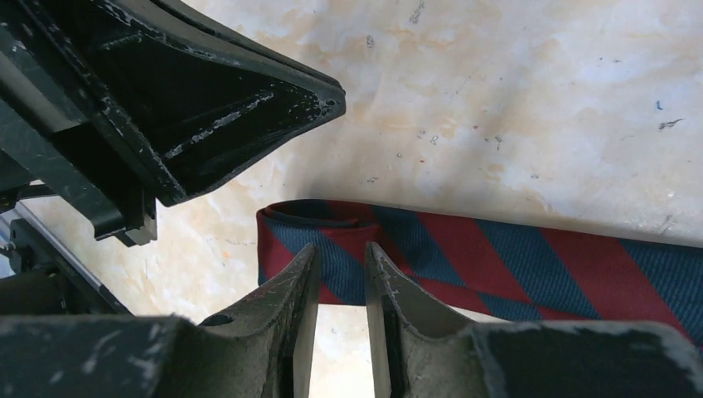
In the comparison between the surface at column 79, row 80 and the surface at column 235, row 152, the closer to the camera is the surface at column 79, row 80.
Relative to the camera, the surface at column 446, row 206 sits at a depth of 173mm.
The surface at column 457, row 288 is at a depth of 169mm.
Straight-line distance, the surface at column 79, row 80 to the surface at column 341, row 271: 115mm.
The surface at column 307, row 70 sits 151mm from the camera.
The surface at column 675, row 79 sits 126mm from the camera.
The surface at column 341, row 271 has a depth from the camera of 162mm.
